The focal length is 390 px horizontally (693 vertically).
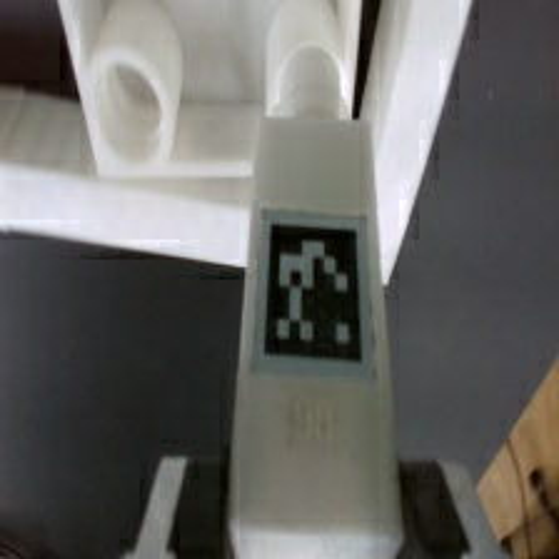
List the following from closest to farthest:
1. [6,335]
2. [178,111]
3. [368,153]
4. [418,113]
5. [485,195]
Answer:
[368,153] < [418,113] < [178,111] < [485,195] < [6,335]

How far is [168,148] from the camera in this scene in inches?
6.34

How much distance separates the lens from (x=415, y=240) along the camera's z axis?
221 mm

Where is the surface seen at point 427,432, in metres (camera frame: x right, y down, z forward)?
(0.110, 0.068, 0.301)

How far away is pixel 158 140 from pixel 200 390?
0.13 m

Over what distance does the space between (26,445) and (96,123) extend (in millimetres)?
210

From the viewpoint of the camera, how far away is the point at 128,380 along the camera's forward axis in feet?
0.87

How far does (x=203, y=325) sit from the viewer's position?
0.803 feet

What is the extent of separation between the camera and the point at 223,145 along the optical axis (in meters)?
0.17

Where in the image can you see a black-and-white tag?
(313, 290)

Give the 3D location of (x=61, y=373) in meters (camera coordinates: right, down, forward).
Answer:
(-0.145, 0.036, 0.258)

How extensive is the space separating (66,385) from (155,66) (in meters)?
0.17

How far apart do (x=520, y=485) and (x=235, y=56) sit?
6.315ft

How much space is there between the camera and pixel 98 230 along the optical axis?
17.2 cm

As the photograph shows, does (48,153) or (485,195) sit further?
(485,195)

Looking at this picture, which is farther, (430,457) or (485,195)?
(430,457)

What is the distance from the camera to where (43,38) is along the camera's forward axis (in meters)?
0.17

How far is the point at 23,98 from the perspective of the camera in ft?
0.57
